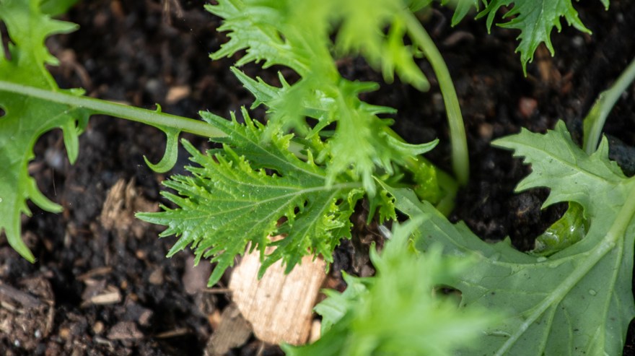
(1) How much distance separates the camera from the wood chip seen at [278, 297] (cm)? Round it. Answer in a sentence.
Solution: From the lens, the wood chip seen at [278, 297] is about 25 cm away.
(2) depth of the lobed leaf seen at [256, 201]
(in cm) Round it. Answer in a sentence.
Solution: The estimated depth of the lobed leaf seen at [256, 201] from the camera is 21 cm.
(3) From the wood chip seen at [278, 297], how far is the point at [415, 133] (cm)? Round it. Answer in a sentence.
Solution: As the crow flies, the wood chip seen at [278, 297] to the point at [415, 133] is 6 cm.
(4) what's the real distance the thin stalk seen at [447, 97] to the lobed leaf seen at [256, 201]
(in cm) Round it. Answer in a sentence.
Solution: The vector from the thin stalk seen at [447, 97] to the lobed leaf seen at [256, 201] has a length of 5 cm.
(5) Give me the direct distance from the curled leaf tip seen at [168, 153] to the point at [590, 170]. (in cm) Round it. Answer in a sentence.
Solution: Going straight from the curled leaf tip seen at [168, 153] to the point at [590, 170] covers 10 cm.
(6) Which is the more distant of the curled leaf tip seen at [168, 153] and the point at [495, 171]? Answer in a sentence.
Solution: Of the two, the curled leaf tip seen at [168, 153] and the point at [495, 171], the farther is the point at [495, 171].
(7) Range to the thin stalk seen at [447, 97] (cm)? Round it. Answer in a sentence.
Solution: In this image, the depth of the thin stalk seen at [447, 97] is roughly 23 cm.
